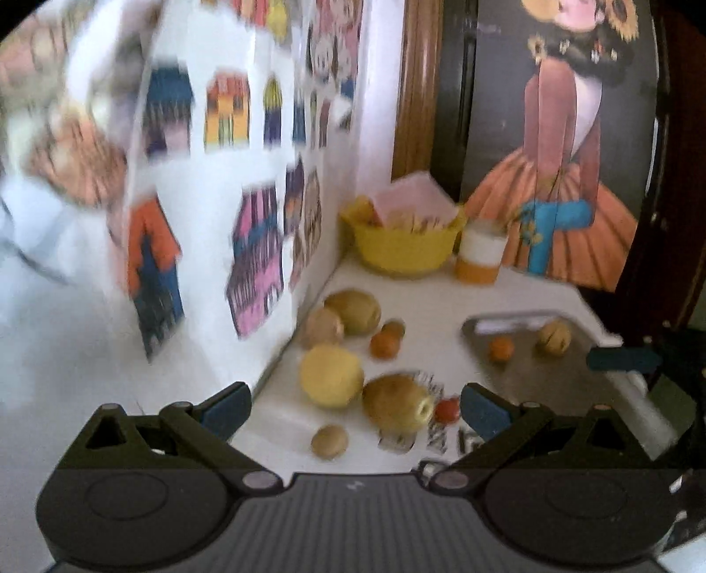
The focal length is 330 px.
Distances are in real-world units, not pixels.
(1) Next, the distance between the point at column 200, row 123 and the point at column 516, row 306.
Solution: 50.3 cm
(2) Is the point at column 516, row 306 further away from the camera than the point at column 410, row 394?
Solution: yes
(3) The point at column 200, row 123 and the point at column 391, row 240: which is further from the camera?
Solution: the point at column 391, row 240
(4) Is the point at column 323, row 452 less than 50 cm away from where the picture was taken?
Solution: yes
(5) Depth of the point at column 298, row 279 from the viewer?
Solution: 32.3 cm
